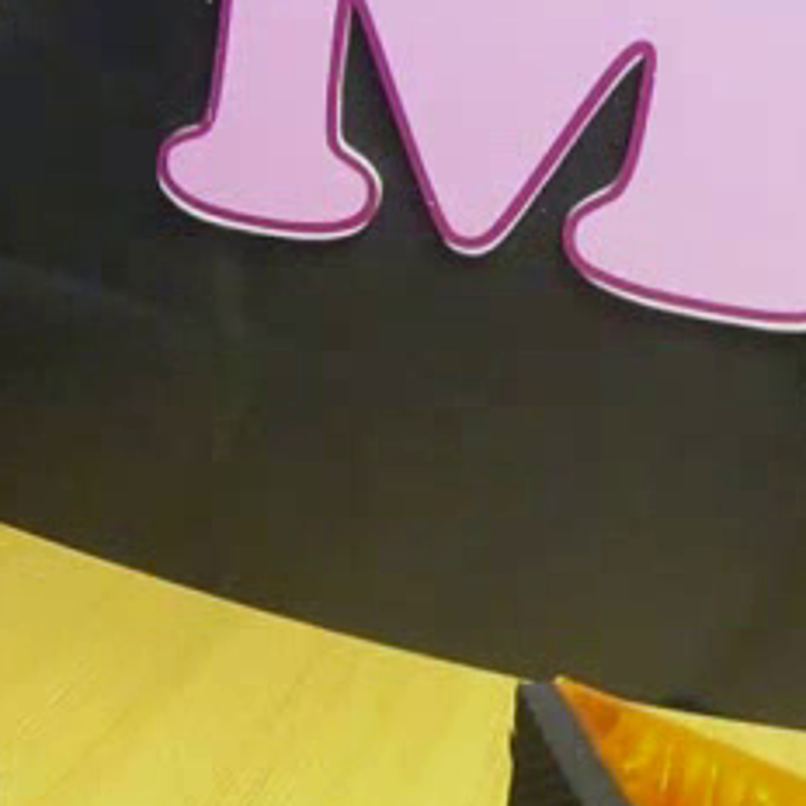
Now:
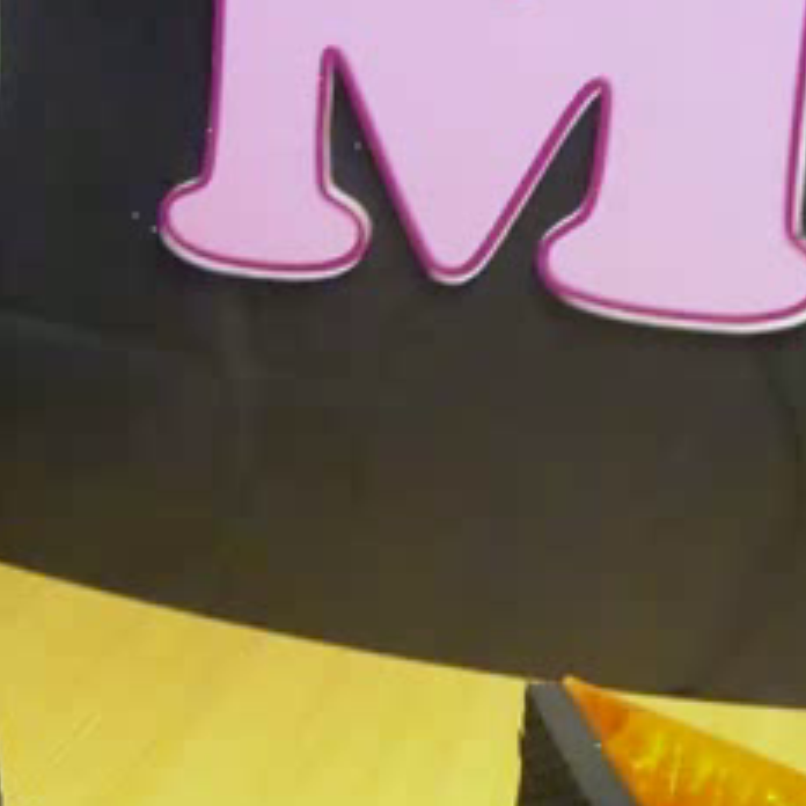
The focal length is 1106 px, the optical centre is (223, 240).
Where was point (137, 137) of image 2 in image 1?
[137, 76]
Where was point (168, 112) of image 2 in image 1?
[171, 51]
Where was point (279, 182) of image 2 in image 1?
[287, 132]
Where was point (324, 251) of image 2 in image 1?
[332, 211]
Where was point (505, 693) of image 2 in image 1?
[495, 689]
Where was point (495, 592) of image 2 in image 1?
[492, 587]
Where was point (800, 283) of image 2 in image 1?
out of view
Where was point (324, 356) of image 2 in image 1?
[326, 323]
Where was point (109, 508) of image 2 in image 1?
[92, 470]
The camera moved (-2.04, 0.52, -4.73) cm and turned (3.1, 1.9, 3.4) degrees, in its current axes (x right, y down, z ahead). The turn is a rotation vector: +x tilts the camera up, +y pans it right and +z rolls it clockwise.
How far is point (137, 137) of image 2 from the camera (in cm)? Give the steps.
Match in image 1: (137, 76)
Lens distortion: too large to triangulate
Depth ~ 65.2 cm
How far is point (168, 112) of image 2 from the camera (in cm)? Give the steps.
Match in image 1: (171, 51)
Lens distortion: too large to triangulate
Depth ~ 64.0 cm
